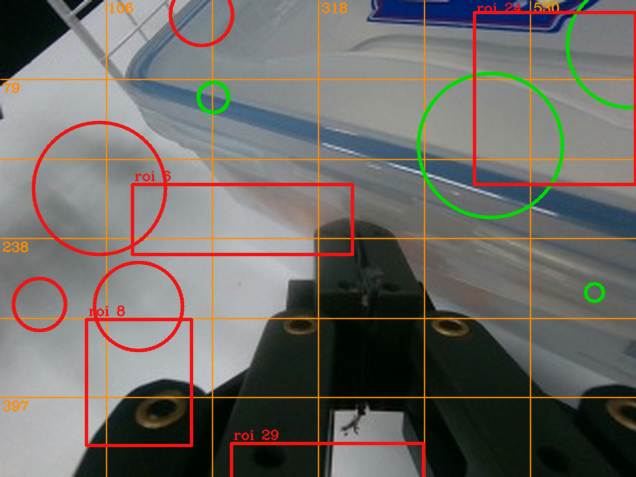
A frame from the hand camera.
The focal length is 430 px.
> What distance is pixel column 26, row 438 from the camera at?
About 16.8 cm.
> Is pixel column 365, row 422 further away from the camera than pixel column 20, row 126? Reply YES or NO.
NO
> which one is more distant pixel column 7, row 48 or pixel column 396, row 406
Pixel column 7, row 48, by depth.
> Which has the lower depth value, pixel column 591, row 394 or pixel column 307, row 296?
That's pixel column 591, row 394.
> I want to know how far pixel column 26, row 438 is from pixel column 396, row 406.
Roughly 16.2 cm.
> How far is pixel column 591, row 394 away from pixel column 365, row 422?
The distance is about 7.9 cm.
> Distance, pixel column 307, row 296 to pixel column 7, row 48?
50.9 cm
